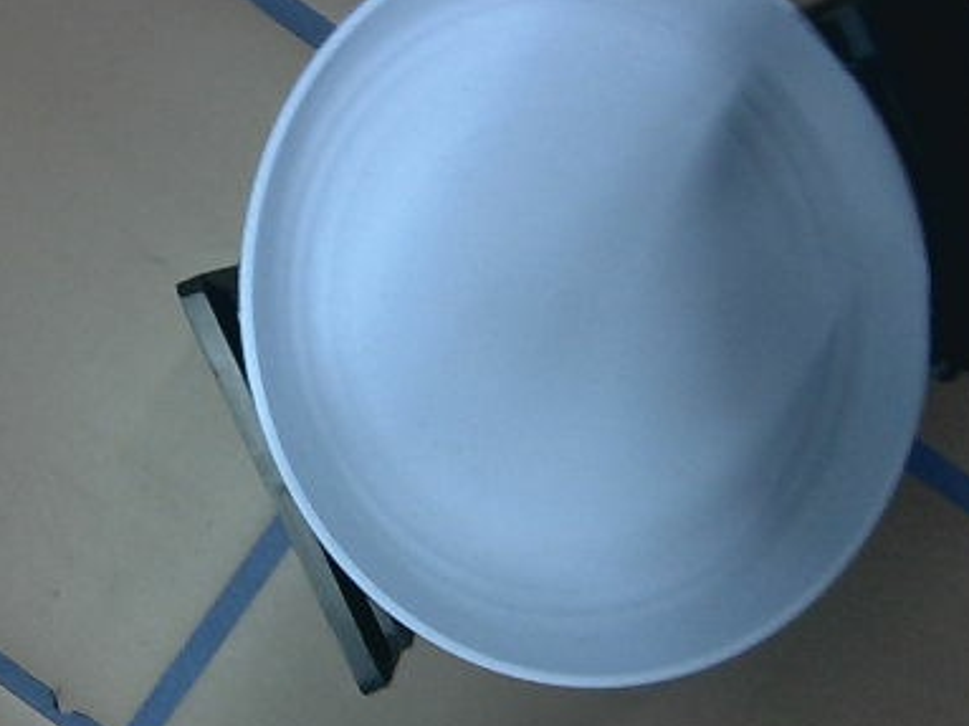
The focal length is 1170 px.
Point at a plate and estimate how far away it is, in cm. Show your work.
Location: (585, 302)
Edge pixels: (241, 303), (927, 303)
Apparent span = 927 - 241 = 686 px
Actual span ≈ 18.2 cm
Distance from the camera = focal length · actual span / apparent span = 1170 · 18.2 / 686 = 31.0 cm
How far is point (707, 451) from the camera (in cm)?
34.4
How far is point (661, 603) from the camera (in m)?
0.329
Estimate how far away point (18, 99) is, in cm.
37.5
